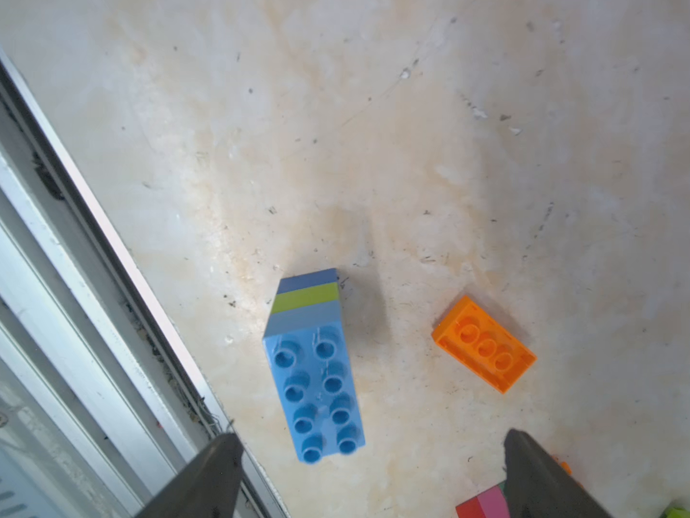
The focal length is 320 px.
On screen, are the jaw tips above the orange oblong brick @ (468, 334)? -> No.
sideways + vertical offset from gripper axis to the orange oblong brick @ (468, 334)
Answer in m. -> Move the gripper 0.057 metres right and 0.042 metres down.
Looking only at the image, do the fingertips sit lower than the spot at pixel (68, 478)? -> No.
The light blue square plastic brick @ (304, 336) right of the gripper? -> No
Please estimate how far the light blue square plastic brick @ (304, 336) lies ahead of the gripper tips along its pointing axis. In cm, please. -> Something like 4.3 centimetres.
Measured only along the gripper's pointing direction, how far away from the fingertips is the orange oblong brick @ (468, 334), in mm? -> 96 millimetres in the pointing direction.
